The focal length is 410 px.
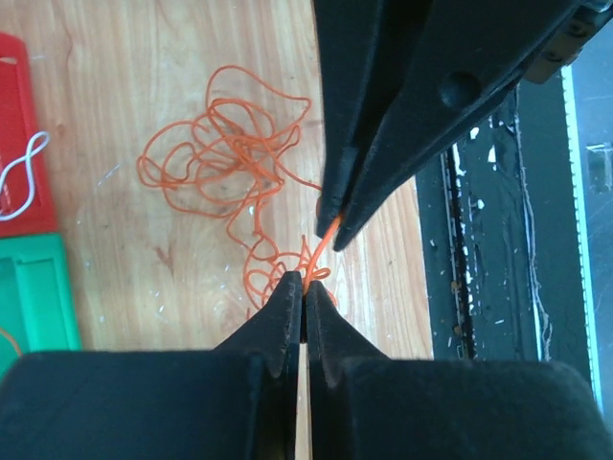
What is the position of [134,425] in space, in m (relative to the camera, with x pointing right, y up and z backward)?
(-0.013, -0.015, -0.031)

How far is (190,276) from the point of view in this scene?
301 mm

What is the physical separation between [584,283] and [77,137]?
1.448 ft

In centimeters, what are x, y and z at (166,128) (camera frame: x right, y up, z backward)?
(-10.1, 7.3, -29.7)

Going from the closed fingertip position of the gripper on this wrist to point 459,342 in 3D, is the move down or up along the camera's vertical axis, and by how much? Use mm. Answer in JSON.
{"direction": "down", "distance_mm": 79}

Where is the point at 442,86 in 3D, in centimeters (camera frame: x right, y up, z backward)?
(2.8, 3.0, -8.5)

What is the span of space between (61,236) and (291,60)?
21.0cm

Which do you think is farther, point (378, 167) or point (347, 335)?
point (378, 167)

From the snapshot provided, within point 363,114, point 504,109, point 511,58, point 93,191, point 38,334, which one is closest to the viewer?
point 511,58

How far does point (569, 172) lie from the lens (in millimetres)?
375

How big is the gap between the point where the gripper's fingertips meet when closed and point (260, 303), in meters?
0.172

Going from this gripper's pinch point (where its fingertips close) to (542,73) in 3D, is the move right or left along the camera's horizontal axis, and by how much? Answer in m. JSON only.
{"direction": "right", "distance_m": 0.072}

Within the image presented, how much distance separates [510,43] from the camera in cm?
7.0

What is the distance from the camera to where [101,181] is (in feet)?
0.943

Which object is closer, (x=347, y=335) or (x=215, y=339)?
(x=347, y=335)

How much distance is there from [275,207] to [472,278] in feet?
0.598

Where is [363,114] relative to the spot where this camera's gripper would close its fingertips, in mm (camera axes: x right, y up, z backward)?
(15, 49, 45)

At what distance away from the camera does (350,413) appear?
3.4 cm

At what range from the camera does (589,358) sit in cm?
38.0

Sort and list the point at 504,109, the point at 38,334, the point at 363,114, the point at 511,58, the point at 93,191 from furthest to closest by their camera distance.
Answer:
the point at 504,109 → the point at 93,191 → the point at 38,334 → the point at 363,114 → the point at 511,58

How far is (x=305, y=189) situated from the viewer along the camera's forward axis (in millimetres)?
321

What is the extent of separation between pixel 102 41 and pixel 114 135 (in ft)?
0.216

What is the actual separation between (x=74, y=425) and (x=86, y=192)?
0.957ft

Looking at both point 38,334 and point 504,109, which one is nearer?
point 38,334

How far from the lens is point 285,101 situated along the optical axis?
31.8cm

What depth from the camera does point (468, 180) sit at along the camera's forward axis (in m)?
0.356

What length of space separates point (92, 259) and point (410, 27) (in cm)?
27.1
